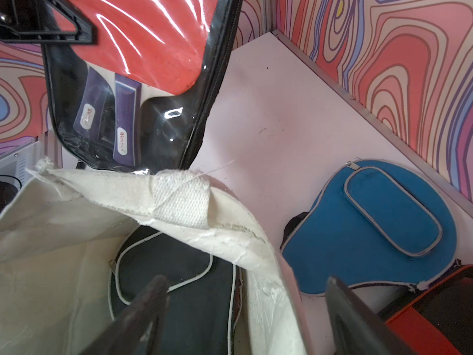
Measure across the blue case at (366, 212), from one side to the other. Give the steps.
Actual size ≈ 19.9 cm
Edge pixels: (364, 160), (371, 284)
Apparent size = √((371 − 364)² + (284 − 160)²) = 124 px
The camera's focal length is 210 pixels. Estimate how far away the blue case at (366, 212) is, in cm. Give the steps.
Depth = focal length × actual size ÷ apparent size = 210 × 19.9 ÷ 124 = 33.7 cm
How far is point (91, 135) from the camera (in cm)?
25.0
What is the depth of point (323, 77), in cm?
56.6
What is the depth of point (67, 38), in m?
0.20
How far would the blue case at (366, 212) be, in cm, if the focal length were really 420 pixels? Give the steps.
Depth = focal length × actual size ÷ apparent size = 420 × 19.9 ÷ 124 = 67.4 cm
